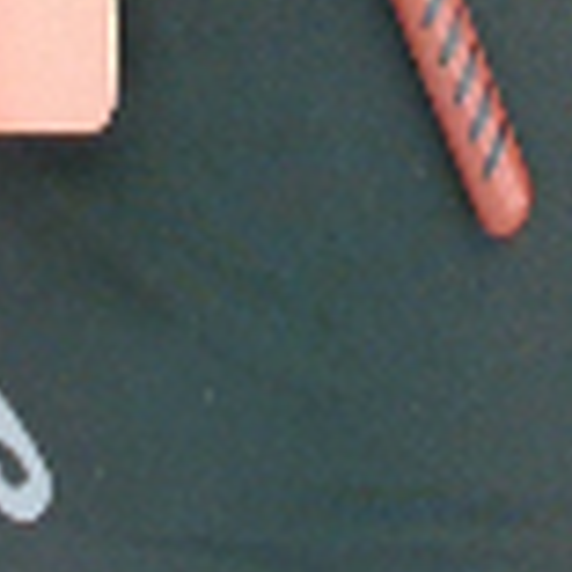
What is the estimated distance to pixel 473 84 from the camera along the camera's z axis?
0.29m

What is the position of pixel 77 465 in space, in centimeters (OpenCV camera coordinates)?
(-7.9, 5.1, 33.6)

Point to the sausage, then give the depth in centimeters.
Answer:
(443, 55), 28.8 centimeters

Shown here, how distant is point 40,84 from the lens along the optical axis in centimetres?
27.0

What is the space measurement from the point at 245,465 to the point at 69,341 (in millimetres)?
75

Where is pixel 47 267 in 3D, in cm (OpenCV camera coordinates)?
(-8.4, -0.5, 31.6)

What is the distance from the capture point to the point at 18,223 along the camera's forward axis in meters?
0.31

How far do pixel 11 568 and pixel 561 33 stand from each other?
0.820ft

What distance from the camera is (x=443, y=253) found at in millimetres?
320

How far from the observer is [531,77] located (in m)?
0.31

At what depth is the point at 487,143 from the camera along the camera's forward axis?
29.6cm

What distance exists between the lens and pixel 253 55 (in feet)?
0.98

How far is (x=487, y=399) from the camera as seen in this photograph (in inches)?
13.18

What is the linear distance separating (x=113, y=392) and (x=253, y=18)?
4.47 inches

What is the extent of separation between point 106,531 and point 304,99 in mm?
147
